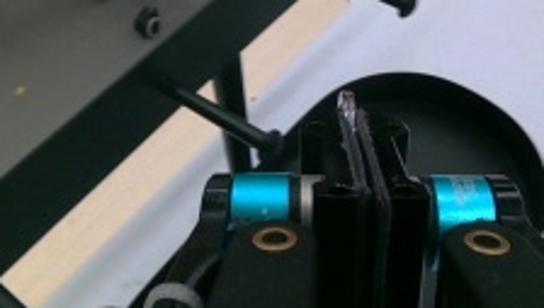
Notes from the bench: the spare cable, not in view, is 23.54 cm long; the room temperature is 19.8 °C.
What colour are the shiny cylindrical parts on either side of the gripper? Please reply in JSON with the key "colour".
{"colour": "blue"}
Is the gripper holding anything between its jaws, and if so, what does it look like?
Possibly a thin piece with a shiny tip, but it's hard to tell.
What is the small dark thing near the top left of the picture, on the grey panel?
It looks like a nut or bolt.
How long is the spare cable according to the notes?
23.54 cm
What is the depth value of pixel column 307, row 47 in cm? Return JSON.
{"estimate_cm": 40.1}
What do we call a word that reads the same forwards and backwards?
A word that reads the same in both directions is called a palindrome.
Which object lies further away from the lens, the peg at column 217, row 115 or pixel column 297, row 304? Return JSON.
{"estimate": "peg at column 217, row 115"}
